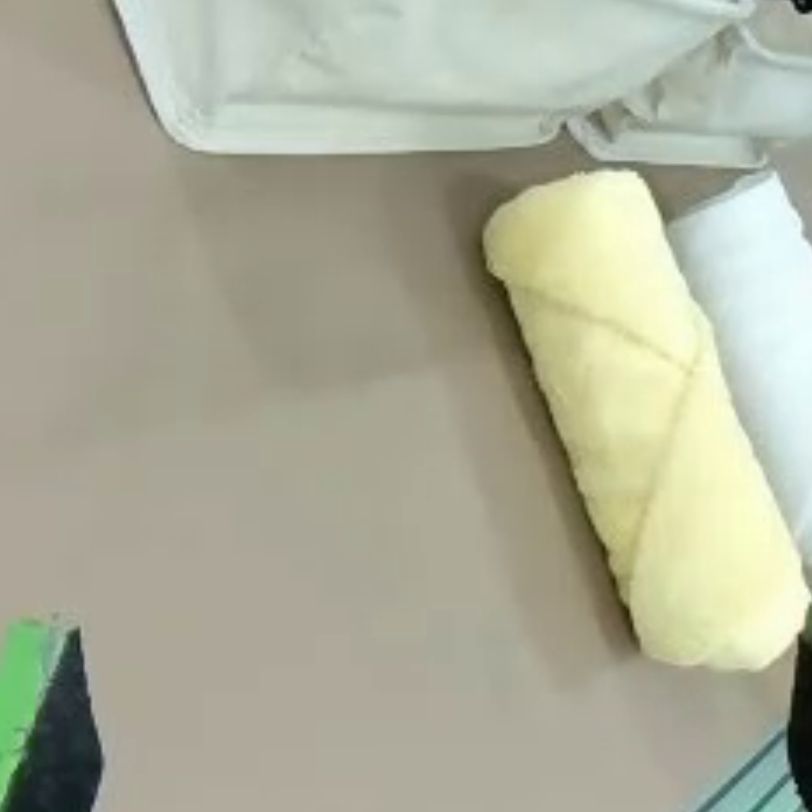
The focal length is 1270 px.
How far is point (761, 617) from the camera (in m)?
0.503
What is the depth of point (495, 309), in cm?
56.5
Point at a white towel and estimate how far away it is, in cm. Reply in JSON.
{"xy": [789, 344], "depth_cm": 65.5}
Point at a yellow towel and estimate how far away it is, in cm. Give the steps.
Location: (701, 554)
Edge pixels: (554, 184), (747, 665)
Apparent size = √((747 − 554)² + (665 − 184)²) = 518 px
True size ≈ 22.0 cm
Depth = focal length × true size ÷ apparent size = 1270 × 22.0 ÷ 518 = 53.9 cm
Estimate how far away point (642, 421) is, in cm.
52.2
